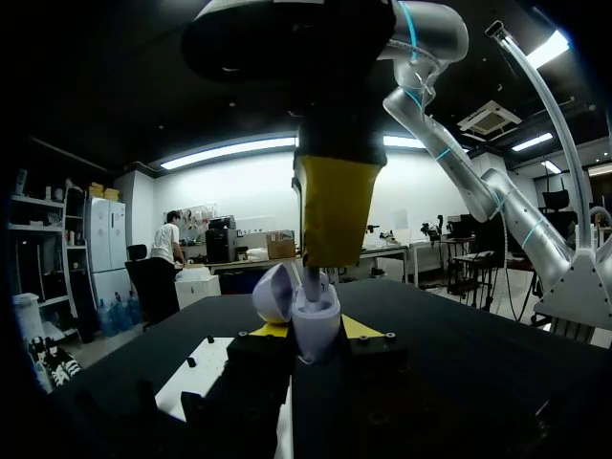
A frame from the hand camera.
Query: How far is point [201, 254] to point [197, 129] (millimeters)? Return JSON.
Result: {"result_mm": 2228}
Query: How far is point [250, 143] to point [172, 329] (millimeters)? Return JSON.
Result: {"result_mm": 2905}
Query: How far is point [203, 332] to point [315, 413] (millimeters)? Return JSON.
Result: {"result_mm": 305}
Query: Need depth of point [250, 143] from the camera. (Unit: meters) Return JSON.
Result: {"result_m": 2.622}
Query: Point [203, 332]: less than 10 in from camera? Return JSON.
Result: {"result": false}
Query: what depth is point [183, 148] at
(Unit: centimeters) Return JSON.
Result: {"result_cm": 266.8}
